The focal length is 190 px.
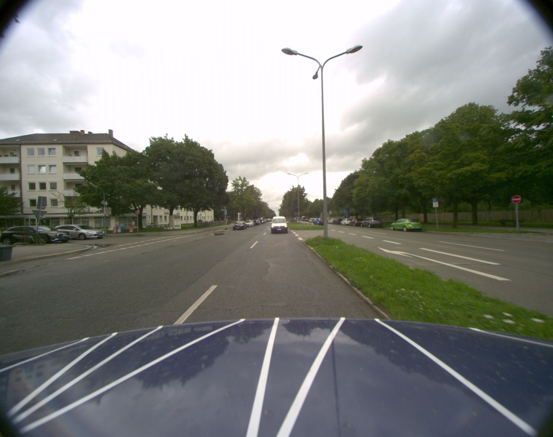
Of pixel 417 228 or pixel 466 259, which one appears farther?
pixel 417 228

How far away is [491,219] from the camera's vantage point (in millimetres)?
32273

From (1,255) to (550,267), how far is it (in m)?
19.7

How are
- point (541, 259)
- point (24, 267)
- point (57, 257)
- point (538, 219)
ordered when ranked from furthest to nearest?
point (538, 219) → point (57, 257) → point (24, 267) → point (541, 259)

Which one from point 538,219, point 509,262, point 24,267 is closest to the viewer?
point 509,262

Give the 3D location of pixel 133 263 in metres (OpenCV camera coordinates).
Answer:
(-6.09, 1.81, 8.18)

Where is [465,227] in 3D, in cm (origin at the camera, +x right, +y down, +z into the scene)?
(2195, 78, 2266)

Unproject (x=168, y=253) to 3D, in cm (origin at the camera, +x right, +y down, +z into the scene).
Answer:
(-586, 177, 1042)

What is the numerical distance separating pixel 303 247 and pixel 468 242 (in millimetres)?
10574

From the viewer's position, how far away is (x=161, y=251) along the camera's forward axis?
1152 cm

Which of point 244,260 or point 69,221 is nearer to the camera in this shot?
point 244,260

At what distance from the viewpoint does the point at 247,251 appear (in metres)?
9.99

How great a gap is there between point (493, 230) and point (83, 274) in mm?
28296

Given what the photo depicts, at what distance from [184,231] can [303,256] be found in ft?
76.3

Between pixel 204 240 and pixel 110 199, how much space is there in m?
23.9

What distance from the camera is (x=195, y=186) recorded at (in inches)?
1106

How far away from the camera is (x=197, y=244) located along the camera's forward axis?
14.0m

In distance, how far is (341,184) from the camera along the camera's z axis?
150ft

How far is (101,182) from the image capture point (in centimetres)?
2283

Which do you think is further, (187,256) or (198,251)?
(198,251)

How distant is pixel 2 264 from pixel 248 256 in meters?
9.93

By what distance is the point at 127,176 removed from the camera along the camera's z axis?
25077mm

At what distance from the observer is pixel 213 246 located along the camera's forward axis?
490 inches
